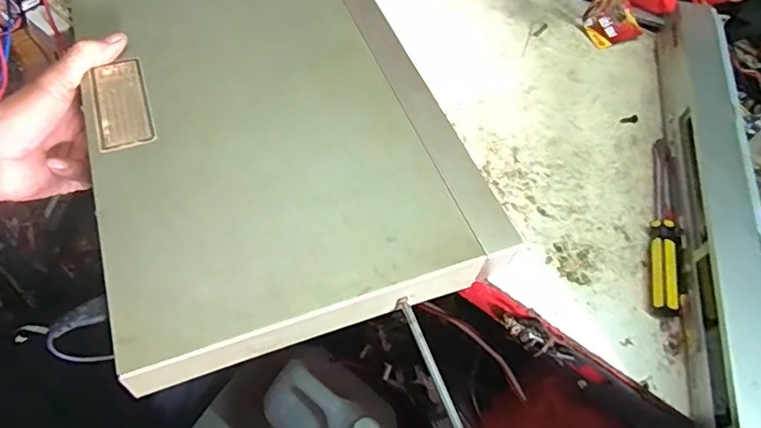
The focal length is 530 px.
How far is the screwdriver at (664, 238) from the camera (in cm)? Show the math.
Edges: (664, 139), (664, 316)
Physical size across the view ≈ 14.5 cm
Size in pixels = 316 - 139 = 177 px
Distance = focal length × physical size / size in pixels = 530 × 14.5 / 177 = 43.4 cm
